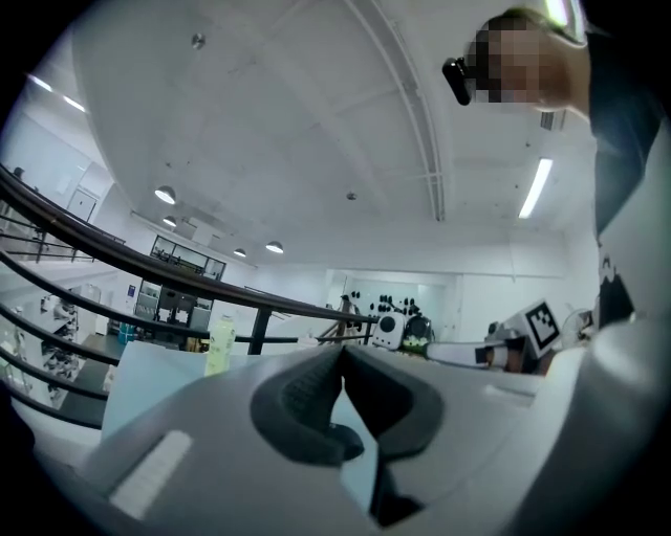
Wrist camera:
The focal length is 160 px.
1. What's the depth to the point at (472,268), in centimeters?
276.4 cm
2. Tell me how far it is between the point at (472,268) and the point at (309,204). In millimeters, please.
4171 mm
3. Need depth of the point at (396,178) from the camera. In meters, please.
2.789 m
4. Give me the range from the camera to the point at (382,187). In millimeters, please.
3123 mm
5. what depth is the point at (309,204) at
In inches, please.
158.5 in
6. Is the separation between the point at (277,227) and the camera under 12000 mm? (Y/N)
Y
